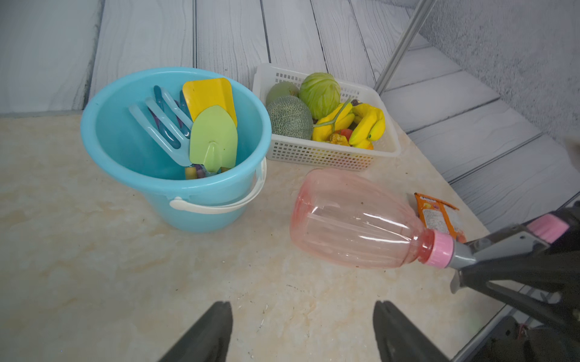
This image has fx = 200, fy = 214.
Query: What's the camera depth reading for the surface at x=308, y=291?
A: 63 cm
B: 36 cm
Result: B: 36 cm
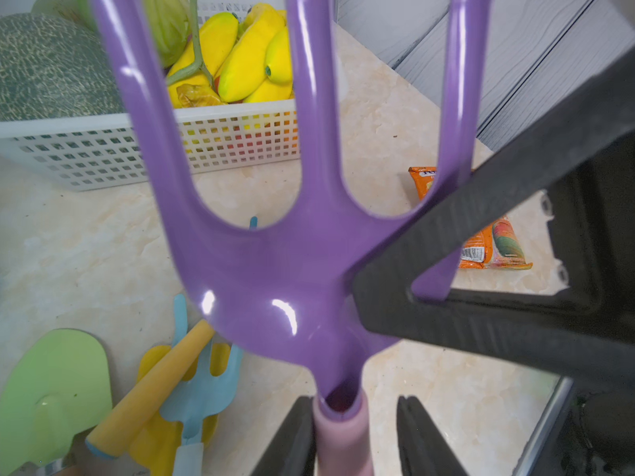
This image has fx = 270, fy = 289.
Query: What's the camera depth reading for the surface at x=401, y=388?
A: 42 cm
B: 71 cm
C: 14 cm
D: 25 cm
Result: D: 25 cm
